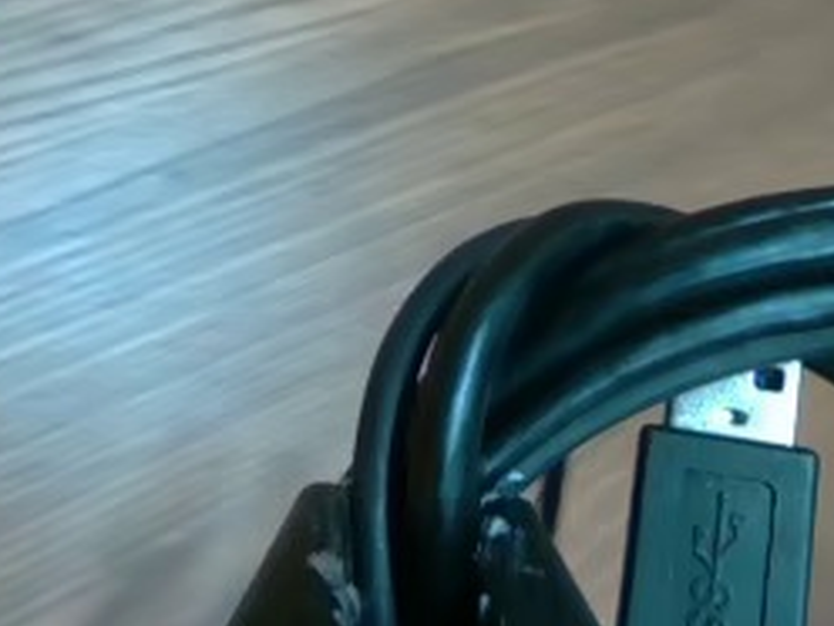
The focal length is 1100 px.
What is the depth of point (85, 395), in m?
0.267
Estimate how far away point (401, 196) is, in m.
0.312
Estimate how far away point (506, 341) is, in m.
0.093
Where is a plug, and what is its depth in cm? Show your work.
Pixel: (724, 482)
Edge pixels: (628, 554), (809, 570)
Size in pixels = sqrt((809 - 628)^2 + (570 - 554)^2) = 182 px
Real size ≈ 1.6 cm
Depth = focal length * real size / size in pixels = 1100 * 1.6 / 182 = 9.7 cm
